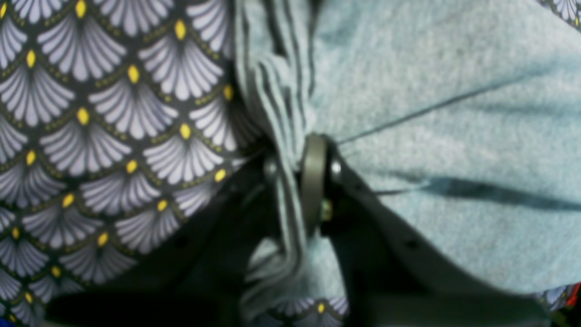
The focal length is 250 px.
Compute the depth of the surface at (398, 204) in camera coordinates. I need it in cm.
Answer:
12.9 centimetres
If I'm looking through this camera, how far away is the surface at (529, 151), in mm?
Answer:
134 millimetres
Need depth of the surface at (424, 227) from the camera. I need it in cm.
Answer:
13.3 centimetres
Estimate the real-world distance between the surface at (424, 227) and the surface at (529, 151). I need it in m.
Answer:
0.073 metres
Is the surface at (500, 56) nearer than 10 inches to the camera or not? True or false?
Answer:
true
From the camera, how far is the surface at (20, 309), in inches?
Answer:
4.5 inches
